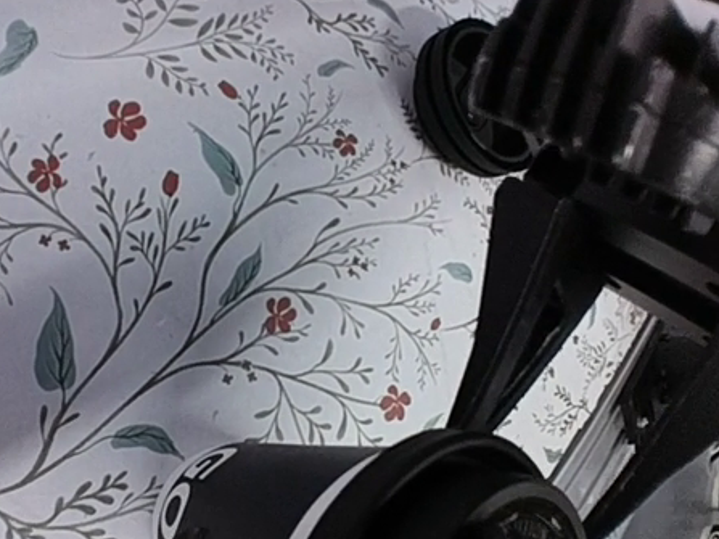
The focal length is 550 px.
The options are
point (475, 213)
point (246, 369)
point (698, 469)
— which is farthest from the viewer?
point (698, 469)

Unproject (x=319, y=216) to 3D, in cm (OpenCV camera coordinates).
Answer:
(-1.7, -2.3, 23.5)

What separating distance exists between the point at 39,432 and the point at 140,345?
46 millimetres

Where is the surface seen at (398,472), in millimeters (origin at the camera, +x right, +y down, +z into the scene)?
(7, 39, 99)

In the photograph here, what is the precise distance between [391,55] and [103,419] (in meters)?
0.228

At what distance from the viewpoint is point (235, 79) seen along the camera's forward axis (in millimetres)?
215

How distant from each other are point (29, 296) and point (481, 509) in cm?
14.5

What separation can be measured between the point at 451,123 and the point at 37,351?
0.681 ft

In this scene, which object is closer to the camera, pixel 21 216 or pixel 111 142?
pixel 21 216

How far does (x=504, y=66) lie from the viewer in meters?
0.061

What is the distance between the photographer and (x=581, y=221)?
0.451ft

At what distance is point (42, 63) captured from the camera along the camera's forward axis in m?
0.162

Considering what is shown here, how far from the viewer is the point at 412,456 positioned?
4.09 inches

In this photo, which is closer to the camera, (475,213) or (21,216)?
(21,216)

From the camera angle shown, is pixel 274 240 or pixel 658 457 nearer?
pixel 658 457

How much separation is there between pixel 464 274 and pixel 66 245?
20.3 cm

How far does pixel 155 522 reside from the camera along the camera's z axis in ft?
0.552

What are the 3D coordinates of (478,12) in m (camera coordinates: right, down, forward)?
(0.084, -0.182, 0.353)

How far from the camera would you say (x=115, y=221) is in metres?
0.176

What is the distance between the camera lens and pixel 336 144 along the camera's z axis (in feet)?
0.813

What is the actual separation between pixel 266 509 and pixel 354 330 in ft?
0.430

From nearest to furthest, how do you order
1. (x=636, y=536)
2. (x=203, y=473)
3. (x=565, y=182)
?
1. (x=565, y=182)
2. (x=203, y=473)
3. (x=636, y=536)

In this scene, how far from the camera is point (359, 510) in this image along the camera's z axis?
0.091 metres
